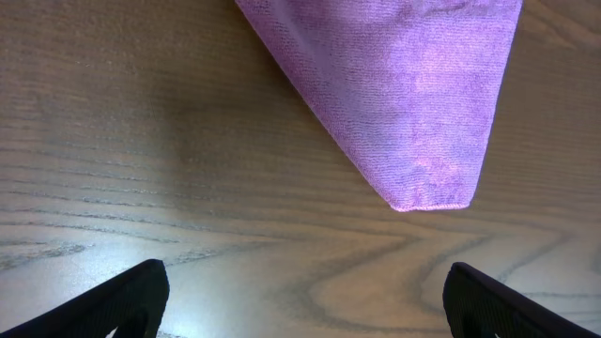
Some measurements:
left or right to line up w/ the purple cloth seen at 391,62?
right
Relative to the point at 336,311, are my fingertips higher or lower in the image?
higher
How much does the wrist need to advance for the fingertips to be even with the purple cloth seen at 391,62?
0.144 metres
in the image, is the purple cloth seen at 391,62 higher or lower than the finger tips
higher
